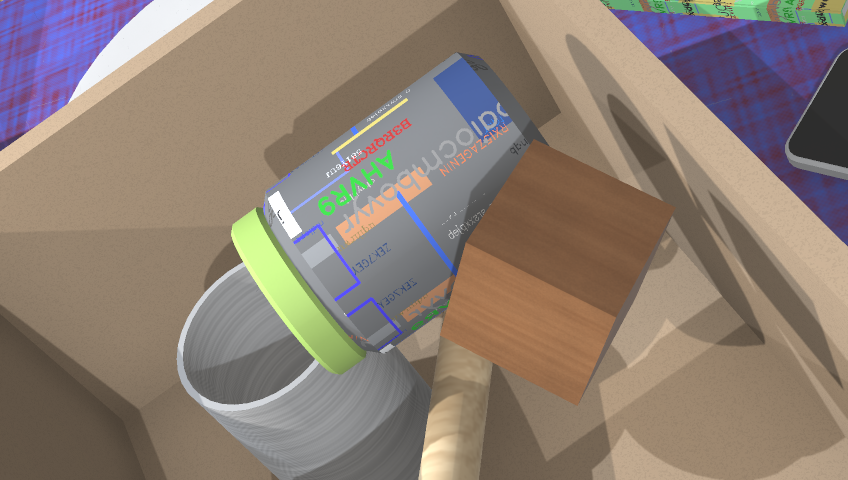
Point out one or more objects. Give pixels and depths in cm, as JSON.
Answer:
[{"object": "mug", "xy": [309, 412], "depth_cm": 61.2}, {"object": "cube", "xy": [554, 270], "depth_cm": 47.5}]

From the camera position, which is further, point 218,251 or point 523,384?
point 218,251

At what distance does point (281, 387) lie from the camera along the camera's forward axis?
0.701 meters

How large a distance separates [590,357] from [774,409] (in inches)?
6.45

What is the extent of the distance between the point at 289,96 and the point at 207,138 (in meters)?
0.042

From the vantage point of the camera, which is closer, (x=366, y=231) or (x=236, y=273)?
(x=366, y=231)

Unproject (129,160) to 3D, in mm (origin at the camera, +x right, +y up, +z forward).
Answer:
(-133, 36, 679)

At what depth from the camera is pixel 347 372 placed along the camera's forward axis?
616 millimetres

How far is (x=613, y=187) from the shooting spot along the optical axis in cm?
50.0

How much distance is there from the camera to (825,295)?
0.456 m

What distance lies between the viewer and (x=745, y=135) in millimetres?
714

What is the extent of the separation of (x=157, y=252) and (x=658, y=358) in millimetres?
241

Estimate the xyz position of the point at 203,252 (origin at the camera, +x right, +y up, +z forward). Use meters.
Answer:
(-0.107, -0.006, 0.729)

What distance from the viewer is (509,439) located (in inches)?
26.25

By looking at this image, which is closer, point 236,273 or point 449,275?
point 449,275

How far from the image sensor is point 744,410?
62.6 centimetres

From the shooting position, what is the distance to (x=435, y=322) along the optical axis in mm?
724

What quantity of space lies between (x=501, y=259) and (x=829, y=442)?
0.201m
